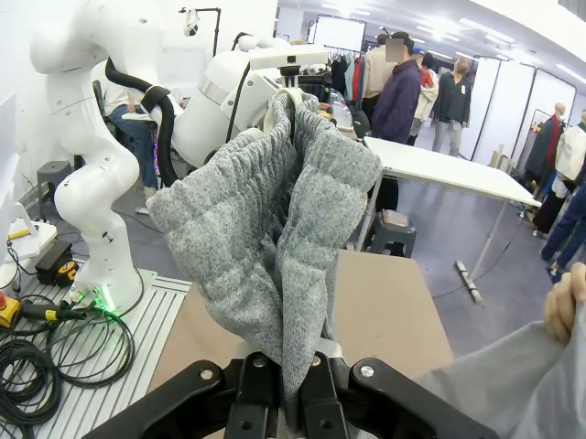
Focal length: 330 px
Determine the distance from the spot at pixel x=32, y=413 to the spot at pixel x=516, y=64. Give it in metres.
6.23
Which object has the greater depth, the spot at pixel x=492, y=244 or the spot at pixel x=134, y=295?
spot at pixel x=492, y=244
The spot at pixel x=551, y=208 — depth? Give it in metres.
3.00
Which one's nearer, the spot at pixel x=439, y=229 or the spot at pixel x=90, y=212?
spot at pixel x=90, y=212
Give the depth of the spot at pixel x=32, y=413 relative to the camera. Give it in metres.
0.46
